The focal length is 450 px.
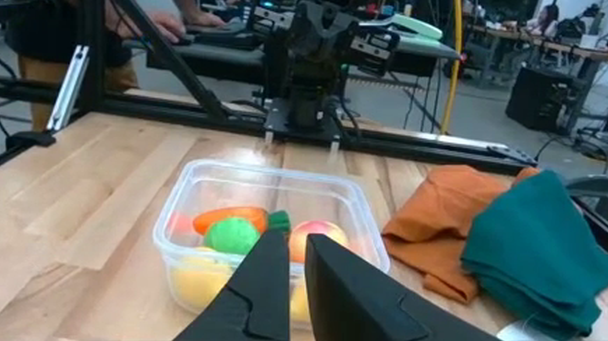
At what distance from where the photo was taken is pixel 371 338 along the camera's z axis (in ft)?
0.22

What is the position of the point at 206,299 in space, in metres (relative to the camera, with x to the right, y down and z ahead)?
(-0.072, 0.095, 0.326)

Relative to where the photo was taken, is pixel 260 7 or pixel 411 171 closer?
pixel 260 7

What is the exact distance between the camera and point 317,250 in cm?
9.9

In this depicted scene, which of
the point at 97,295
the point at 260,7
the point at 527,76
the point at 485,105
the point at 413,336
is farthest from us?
the point at 485,105

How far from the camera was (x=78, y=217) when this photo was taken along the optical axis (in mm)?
428

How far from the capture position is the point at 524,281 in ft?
1.31

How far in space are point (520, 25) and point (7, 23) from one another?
14.558ft

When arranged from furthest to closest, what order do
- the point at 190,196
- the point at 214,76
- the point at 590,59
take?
the point at 590,59 > the point at 214,76 > the point at 190,196

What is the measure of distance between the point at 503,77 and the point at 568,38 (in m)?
0.80

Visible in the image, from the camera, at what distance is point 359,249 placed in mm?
386

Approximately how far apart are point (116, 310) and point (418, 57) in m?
0.90

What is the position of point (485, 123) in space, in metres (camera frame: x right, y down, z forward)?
(1.735, -0.452, 4.648)

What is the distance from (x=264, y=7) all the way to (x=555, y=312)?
0.43m

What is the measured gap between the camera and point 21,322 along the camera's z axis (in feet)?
0.97

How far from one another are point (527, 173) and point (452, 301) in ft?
1.06

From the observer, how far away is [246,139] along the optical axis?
0.73 meters

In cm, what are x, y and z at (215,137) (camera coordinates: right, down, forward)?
(-14.2, -5.2, 71.4)

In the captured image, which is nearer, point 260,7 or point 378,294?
point 378,294

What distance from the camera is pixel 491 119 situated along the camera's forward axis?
4807 mm

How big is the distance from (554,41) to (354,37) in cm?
422.3

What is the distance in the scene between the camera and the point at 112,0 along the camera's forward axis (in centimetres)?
67.1

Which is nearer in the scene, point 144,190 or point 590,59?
point 144,190
